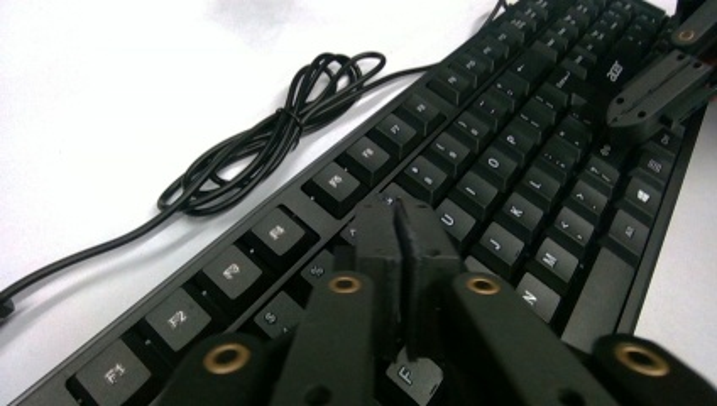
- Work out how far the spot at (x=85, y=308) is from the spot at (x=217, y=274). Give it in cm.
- 5.0 cm
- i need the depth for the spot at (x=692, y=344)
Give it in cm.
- 14.3 cm
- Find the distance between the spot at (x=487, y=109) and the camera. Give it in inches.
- 6.8 in
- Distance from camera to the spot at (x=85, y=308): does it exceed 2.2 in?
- Yes
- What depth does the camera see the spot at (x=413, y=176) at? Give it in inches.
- 5.6 in
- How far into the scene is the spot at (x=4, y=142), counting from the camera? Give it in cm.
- 14.9 cm
